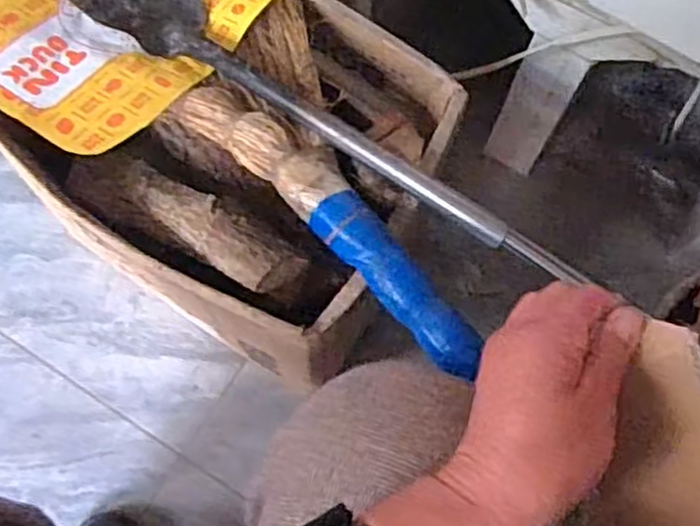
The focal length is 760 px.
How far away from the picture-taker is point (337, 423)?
359 millimetres

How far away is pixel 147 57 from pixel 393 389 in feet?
1.063

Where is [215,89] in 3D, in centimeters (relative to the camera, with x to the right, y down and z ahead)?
(-9.8, -12.8, 54.6)

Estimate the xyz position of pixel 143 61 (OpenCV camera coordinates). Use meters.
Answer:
(-0.152, -0.148, 0.548)

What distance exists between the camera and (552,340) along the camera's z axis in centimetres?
31.9

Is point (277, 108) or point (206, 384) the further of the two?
point (206, 384)

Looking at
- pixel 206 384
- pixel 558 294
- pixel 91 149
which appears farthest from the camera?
pixel 206 384

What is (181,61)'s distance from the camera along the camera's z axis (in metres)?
0.562

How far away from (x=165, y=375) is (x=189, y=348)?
4.6 centimetres

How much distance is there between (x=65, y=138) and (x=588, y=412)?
1.213 ft

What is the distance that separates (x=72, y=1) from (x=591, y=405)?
1.467 feet

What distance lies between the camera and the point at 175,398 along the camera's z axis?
0.802 m

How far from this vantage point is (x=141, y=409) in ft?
2.614

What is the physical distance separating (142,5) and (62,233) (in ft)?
1.181

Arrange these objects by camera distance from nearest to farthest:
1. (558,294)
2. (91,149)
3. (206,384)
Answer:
(558,294) < (91,149) < (206,384)

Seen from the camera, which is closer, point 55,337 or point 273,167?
point 273,167

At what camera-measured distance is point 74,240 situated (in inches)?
32.82

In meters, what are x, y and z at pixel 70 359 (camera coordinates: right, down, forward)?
(-0.294, 0.099, 0.816)

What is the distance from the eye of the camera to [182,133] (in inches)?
24.65

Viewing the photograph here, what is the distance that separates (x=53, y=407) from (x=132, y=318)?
0.385 feet

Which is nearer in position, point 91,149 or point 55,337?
point 91,149

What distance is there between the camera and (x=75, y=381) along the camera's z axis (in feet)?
2.661

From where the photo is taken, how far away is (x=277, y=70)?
22.50 inches
